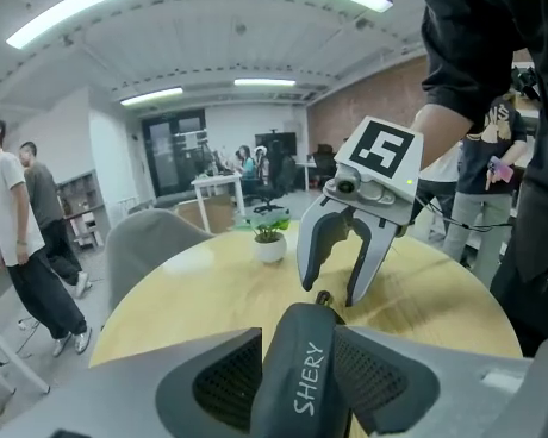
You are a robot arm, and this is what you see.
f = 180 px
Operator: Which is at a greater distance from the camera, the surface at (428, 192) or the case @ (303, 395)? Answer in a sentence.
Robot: Depth comparison of the surface at (428, 192) and the case @ (303, 395): the farther is the surface at (428, 192).
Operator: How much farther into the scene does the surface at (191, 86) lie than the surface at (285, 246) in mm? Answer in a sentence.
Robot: The camera's distance to the surface at (191, 86) is greater than its distance to the surface at (285, 246) by 3214 mm.
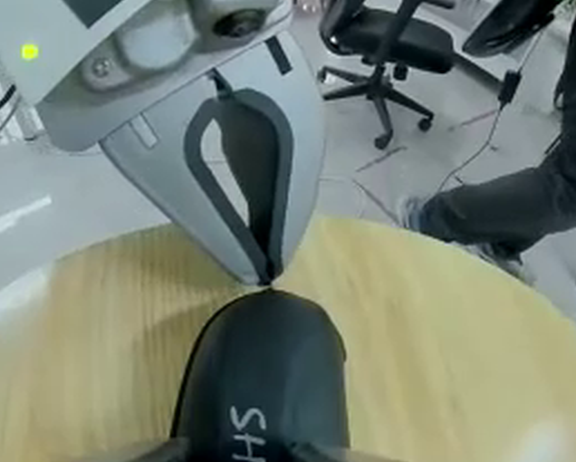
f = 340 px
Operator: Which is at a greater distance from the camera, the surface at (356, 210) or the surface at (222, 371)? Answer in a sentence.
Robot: Depth comparison of the surface at (356, 210) and the surface at (222, 371): the farther is the surface at (356, 210).
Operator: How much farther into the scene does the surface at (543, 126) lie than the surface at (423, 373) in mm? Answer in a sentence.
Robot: The camera's distance to the surface at (543, 126) is greater than its distance to the surface at (423, 373) by 2118 mm.
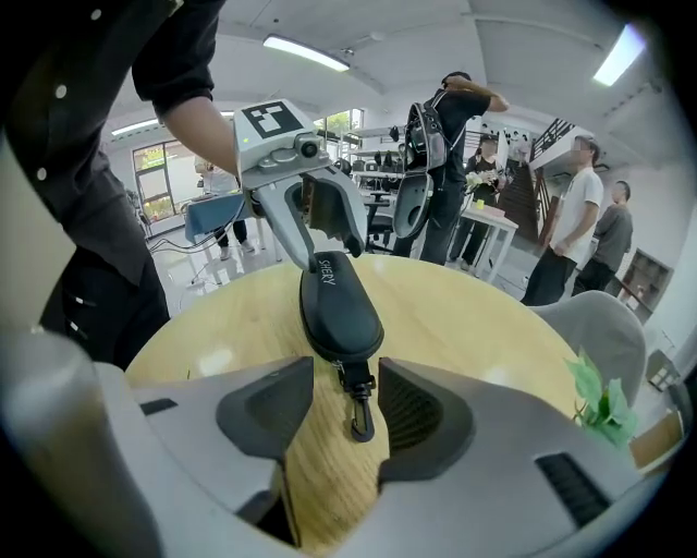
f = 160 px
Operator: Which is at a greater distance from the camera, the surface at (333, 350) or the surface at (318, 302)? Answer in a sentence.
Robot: Depth comparison of the surface at (333, 350) and the surface at (318, 302): the farther is the surface at (318, 302).
